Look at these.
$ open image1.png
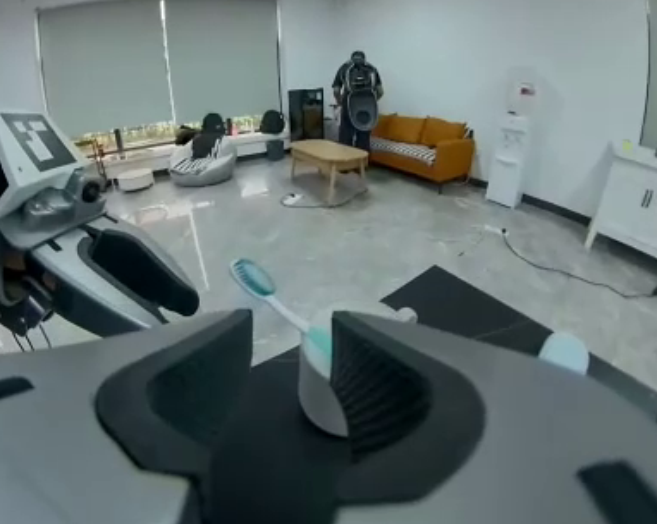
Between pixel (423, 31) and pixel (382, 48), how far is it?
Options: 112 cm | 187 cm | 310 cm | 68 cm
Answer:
68 cm
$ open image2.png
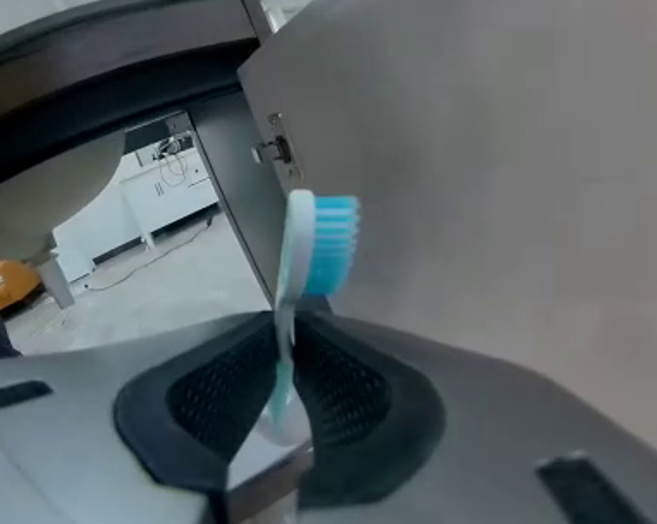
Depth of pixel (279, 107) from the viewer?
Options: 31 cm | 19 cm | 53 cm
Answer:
19 cm
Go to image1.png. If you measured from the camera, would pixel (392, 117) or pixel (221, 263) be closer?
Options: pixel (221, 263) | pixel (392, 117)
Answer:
pixel (221, 263)
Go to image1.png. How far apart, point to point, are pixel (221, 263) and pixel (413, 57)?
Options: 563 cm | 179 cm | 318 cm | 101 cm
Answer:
318 cm
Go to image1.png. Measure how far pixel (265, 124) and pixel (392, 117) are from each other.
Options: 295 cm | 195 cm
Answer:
195 cm
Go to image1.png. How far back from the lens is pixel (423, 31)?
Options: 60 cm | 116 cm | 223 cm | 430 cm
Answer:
223 cm
